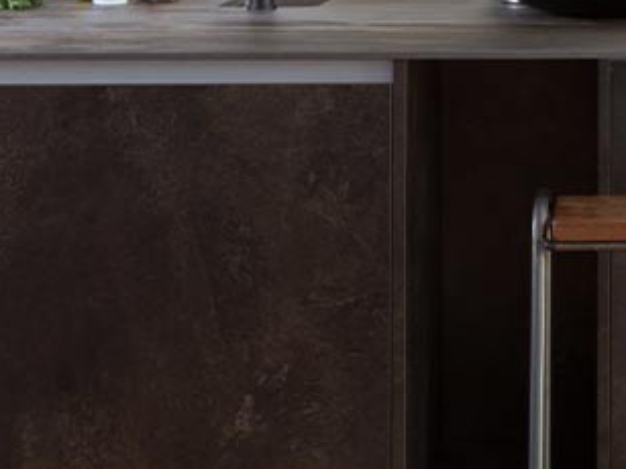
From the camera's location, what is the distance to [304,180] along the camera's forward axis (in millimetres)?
3538

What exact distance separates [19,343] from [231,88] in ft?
1.61

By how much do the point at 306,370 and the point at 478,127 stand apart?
849 millimetres

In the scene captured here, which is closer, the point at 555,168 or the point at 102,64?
the point at 102,64

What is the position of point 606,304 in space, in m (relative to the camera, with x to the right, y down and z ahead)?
(0.44, 0.11, 3.66)

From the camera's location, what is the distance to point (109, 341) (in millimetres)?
3585

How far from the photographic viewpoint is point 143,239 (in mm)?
3567

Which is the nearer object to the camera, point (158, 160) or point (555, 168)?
point (158, 160)

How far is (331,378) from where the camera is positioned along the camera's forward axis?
3558mm

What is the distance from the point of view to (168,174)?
3.55 meters

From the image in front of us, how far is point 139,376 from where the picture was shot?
3.58 m

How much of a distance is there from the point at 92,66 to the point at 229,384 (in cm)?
50

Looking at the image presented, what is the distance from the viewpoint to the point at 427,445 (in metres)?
4.04

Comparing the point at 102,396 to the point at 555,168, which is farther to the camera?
the point at 555,168

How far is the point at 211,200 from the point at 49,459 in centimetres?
45

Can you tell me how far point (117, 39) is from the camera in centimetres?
366

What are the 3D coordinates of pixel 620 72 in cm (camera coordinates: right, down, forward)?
(46, -24, 363)

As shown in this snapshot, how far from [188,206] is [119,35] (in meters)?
0.34

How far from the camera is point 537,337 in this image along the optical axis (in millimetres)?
3287

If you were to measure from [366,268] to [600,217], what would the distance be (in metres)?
0.43

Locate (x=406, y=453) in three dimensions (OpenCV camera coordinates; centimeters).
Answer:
(14, 33, 359)
